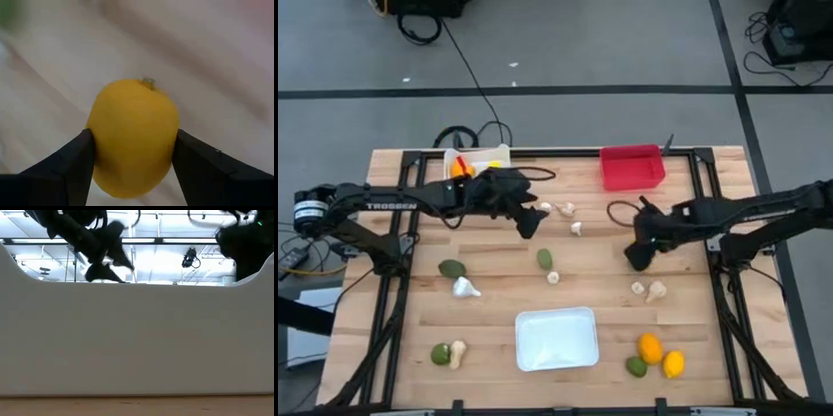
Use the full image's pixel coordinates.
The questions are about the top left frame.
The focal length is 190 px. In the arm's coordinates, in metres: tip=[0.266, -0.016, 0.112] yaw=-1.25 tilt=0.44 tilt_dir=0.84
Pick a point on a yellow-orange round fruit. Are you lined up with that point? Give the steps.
Yellow-orange round fruit: pixel (132, 137)
Spot straight below the gripper: (134, 135)
Gap right in the picture ≈ 0.002 m
Gap up in the picture ≈ 0.003 m
Picture right, in the arm's axes = (cos(yaw), sin(yaw)) = (cos(-1.25), sin(-1.25)) = (0.315, -0.949)
Picture up, in the arm's axes = (-sin(yaw), cos(yaw)) = (0.949, 0.315)
Move = gap right × picture right + gap up × picture up = 0.002 × (0.315, -0.949) + 0.003 × (0.949, 0.315) = (0.003, -0.001) m
New position = tip + move = (0.266, -0.016) + (0.003, -0.001) = (0.269, -0.017) m
Distance to move = √(0.003² + (-0.001)²) = 0.003 m
Lined up (within 0.02 m)? 0.003 < 0.02, so yes
